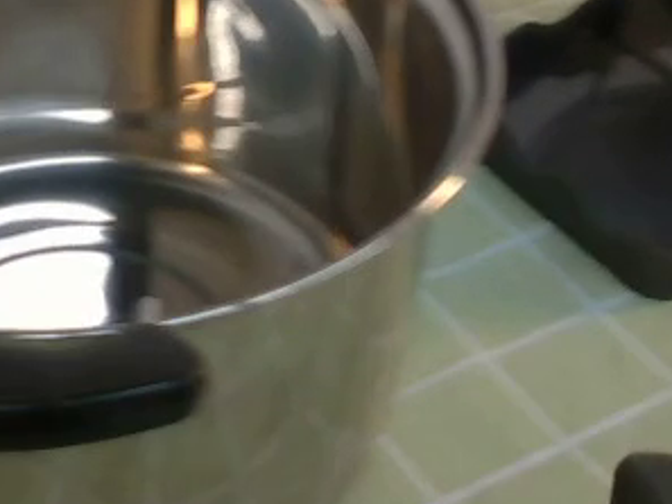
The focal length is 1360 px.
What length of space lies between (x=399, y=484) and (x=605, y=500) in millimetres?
62

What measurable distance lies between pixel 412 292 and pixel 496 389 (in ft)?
0.385

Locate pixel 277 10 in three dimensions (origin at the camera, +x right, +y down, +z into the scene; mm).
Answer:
(-20, -82, 458)

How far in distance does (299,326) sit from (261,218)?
192 millimetres

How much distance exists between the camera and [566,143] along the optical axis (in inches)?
22.44

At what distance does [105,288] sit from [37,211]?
1.75 inches

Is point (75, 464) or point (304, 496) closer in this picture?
point (75, 464)

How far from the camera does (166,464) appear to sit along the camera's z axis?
0.325 metres

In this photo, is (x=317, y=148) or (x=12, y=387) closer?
(x=12, y=387)

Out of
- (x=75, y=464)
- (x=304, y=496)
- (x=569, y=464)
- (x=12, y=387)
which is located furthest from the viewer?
(x=569, y=464)

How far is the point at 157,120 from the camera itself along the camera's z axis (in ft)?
1.658

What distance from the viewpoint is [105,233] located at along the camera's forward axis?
1.635 feet

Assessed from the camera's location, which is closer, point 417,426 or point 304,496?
point 304,496

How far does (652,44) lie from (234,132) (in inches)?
8.88

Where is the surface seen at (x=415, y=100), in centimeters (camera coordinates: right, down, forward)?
(2.3, -4.5, 40.9)

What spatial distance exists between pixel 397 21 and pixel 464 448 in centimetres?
13.6

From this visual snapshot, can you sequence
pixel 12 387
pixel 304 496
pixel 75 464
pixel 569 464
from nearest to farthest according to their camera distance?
pixel 12 387
pixel 75 464
pixel 304 496
pixel 569 464

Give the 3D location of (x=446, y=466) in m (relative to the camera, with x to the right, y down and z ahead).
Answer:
(0.034, 0.067, 0.435)

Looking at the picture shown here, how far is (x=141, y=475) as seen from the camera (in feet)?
1.064

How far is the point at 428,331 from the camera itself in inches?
18.92

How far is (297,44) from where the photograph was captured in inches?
18.06

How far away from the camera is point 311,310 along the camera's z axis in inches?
12.07

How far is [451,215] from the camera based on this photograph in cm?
53.0
